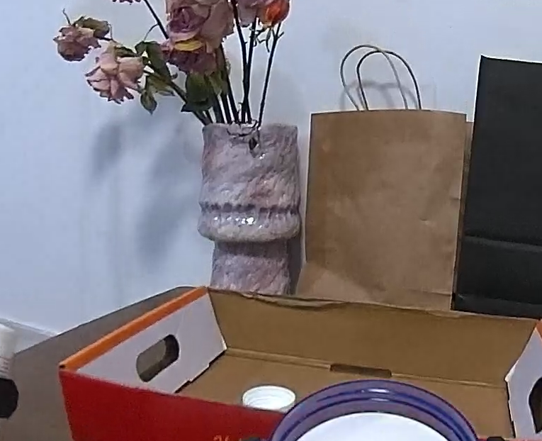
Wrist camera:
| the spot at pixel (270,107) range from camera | 764 millimetres |
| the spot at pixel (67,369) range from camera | 325 millimetres |
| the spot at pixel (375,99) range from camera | 689 millimetres |
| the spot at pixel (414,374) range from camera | 467 millimetres |
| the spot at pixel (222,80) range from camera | 630 millimetres |
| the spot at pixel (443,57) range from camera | 642 millimetres |
